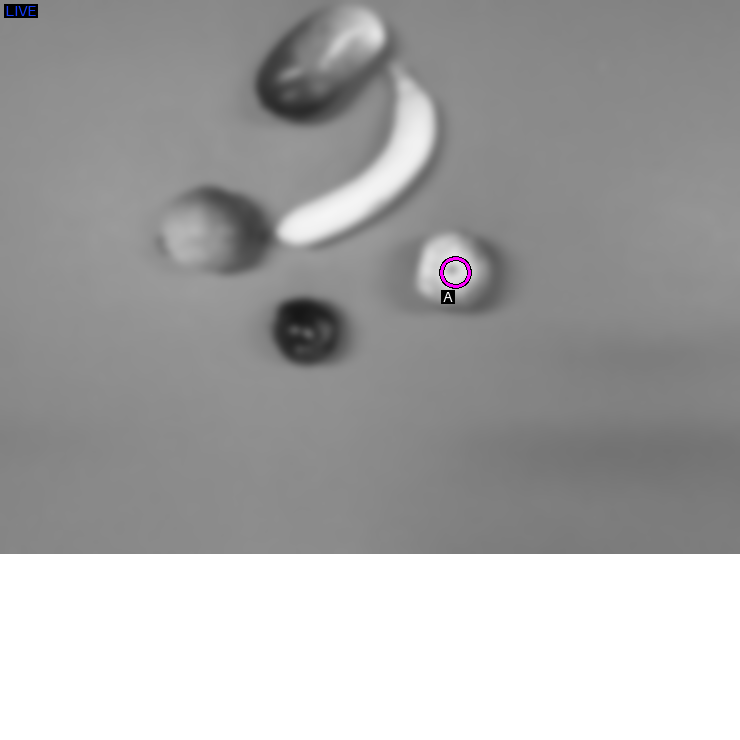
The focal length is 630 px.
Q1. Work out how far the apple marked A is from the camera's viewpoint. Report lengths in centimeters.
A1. 53

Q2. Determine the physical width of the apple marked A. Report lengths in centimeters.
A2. 7

